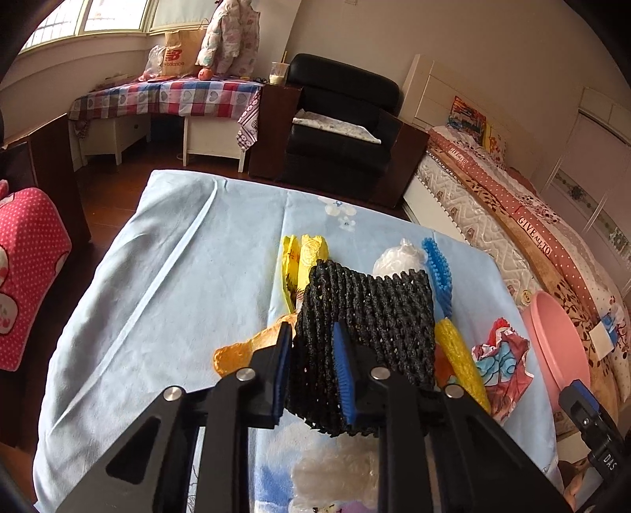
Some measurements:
Q1. what's the real distance the spot at (x=136, y=121) to the spot at (x=155, y=94)
No need to be exact.
A1. Around 46cm

Q2. Quick one: depth of the spot at (x=224, y=106)? No need to be exact.
A2. Around 99cm

Q3. What's the front-to-back distance from the spot at (x=397, y=341) to the spot at (x=299, y=257), relative to the camera? No need to be exact.
A3. Around 9cm

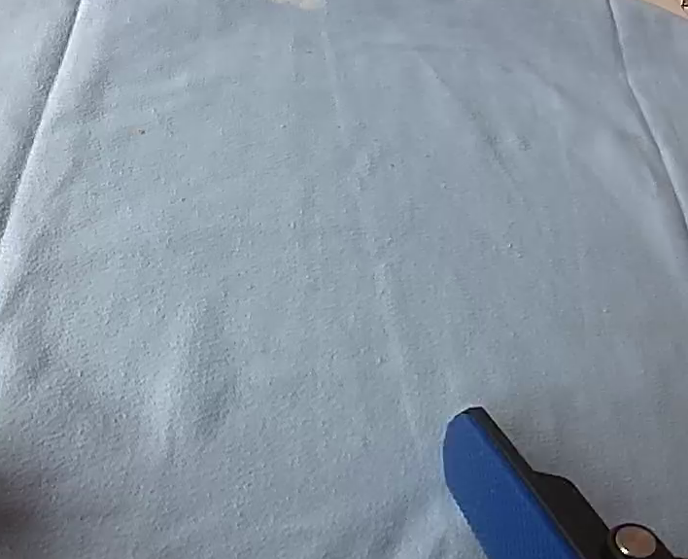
Q4. what's the real distance the spot at (x=369, y=143) to the spot at (x=23, y=27)
No need to be exact.
A4. Around 12cm

Q5. Quick one: depth of the spot at (x=23, y=27)? No need to be exact.
A5. Around 16cm

Q6. What's the front-to-back distance from the spot at (x=296, y=244) to the spot at (x=369, y=143), relative to the camera? No need to be exact.
A6. Around 2cm

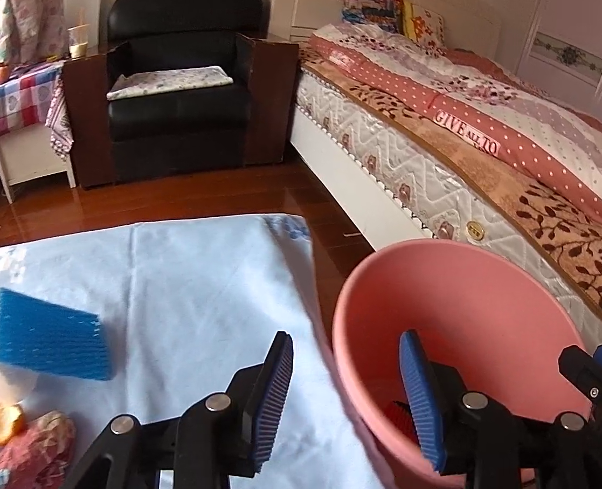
Q7. what's the real distance the spot at (x=85, y=400) to the spot at (x=69, y=260)
No need to be exact.
A7. Around 14cm

Q8. Quick one: depth of the spot at (x=179, y=156)? No need to be exact.
A8. Around 124cm

Q9. What's the front-to-back distance from the spot at (x=92, y=373) to the spot at (x=301, y=0), relative to the camera? No need to be exact.
A9. Around 128cm

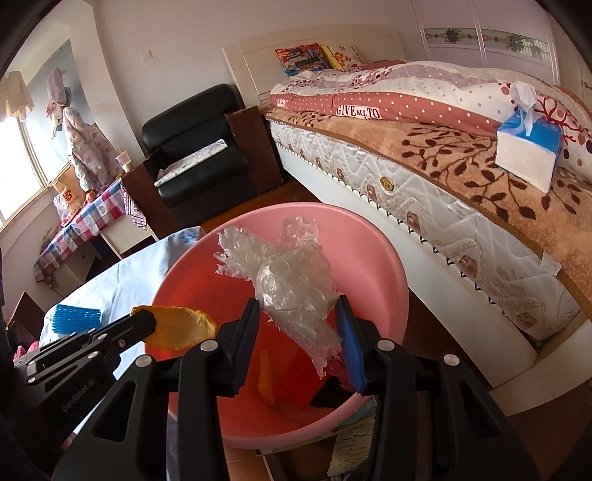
Q10. what's the real distance the spot at (x=192, y=235) to the spot at (x=480, y=197)
No need to be exact.
A10. Around 43cm

Q11. Quick one: depth of the spot at (x=398, y=103)? No need to be exact.
A11. Around 38cm

Q12. What's the front-to-back distance from the spot at (x=322, y=91) to the spot at (x=272, y=180), relative to the camera? No need to be exact.
A12. Around 65cm

